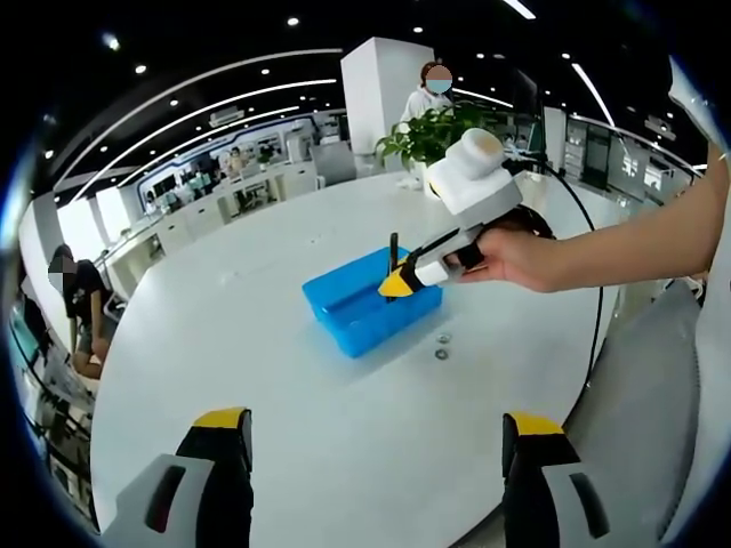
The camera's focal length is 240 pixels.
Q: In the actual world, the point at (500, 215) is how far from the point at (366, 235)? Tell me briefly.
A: The distance of the point at (500, 215) from the point at (366, 235) is about 416 mm.
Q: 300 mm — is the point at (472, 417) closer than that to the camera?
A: Yes
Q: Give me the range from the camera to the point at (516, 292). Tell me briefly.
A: The depth of the point at (516, 292) is 350 mm.
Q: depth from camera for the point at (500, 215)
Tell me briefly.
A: From where the picture was taken, the point at (500, 215) is about 176 mm away.
